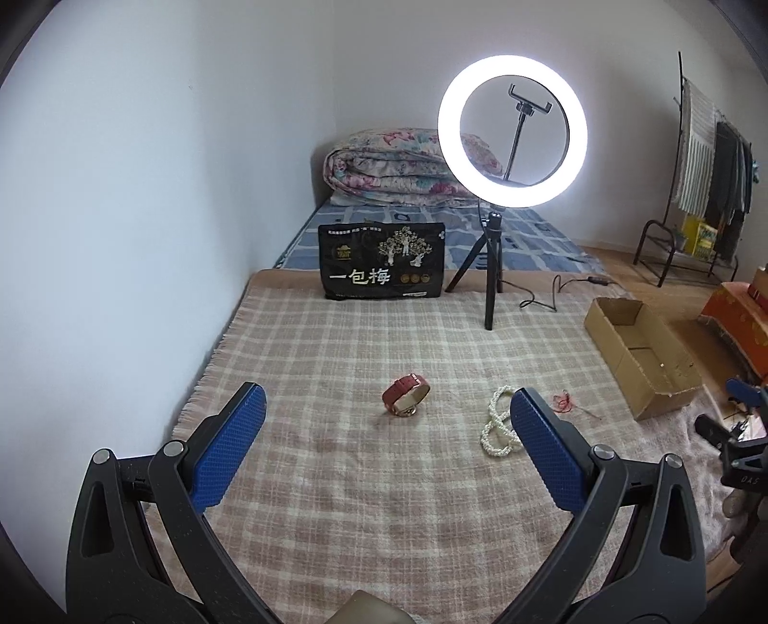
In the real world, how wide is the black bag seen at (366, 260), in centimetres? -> 14.3 centimetres.
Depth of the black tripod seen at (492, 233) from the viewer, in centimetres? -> 48.9 centimetres.
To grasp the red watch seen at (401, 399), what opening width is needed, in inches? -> 2.3 inches.
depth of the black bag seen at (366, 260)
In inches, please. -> 21.6 inches.
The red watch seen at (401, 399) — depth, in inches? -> 13.5 inches.
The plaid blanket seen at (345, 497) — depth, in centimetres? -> 26.4 centimetres.
